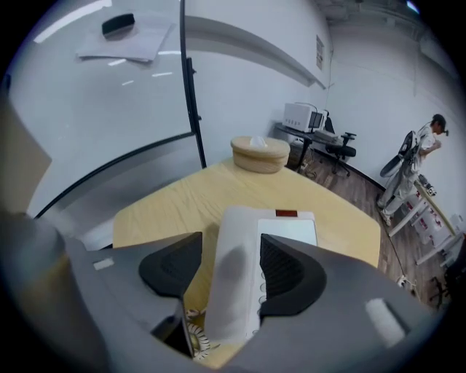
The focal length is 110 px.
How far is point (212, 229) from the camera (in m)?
0.234
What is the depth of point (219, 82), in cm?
64.7
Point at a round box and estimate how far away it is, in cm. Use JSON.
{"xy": [261, 153], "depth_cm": 32.1}
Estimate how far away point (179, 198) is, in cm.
30.3
